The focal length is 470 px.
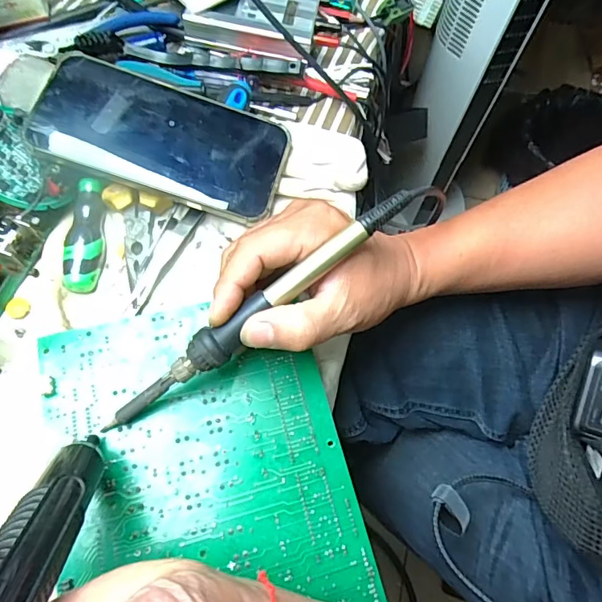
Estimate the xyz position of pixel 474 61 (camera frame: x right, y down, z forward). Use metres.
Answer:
(0.259, -0.358, 0.708)

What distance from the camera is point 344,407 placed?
36.1 cm

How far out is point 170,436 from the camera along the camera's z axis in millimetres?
270

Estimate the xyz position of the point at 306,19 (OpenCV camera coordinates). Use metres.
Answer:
(0.004, -0.230, 0.387)

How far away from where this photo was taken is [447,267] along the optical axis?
12.00 inches

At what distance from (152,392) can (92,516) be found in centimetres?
7.1

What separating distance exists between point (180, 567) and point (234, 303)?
12.3 cm

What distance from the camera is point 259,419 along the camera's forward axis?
0.280 m

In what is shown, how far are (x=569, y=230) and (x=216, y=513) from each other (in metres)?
0.276

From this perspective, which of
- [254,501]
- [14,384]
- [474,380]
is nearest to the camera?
[254,501]

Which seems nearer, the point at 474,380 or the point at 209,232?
the point at 209,232

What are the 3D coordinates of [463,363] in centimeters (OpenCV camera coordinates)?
(12.9, 5.0, 37.7)

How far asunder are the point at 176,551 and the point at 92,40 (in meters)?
0.365

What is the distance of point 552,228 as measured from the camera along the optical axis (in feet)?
1.011

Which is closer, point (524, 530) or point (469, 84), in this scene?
point (524, 530)

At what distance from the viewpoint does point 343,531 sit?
0.262 m

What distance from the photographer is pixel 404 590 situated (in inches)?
32.10

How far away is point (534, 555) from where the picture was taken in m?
0.352

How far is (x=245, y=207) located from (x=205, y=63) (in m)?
0.144

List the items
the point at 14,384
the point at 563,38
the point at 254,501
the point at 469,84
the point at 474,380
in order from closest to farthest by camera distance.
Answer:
the point at 254,501 → the point at 14,384 → the point at 474,380 → the point at 469,84 → the point at 563,38

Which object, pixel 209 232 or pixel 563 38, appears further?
pixel 563 38

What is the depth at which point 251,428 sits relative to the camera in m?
0.277

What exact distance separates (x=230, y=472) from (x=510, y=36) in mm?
680
